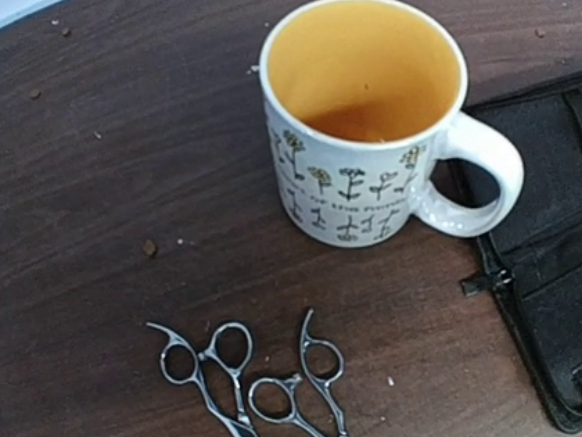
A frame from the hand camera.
### What's the range from the camera to the surface at column 496, row 146?
Roughly 182mm

### Could you estimate how far the surface at column 506, row 65 is from the camera?
Roughly 332mm

### Which one is closer up, the surface at column 564, row 161 or the surface at column 413, row 201?
The surface at column 413, row 201

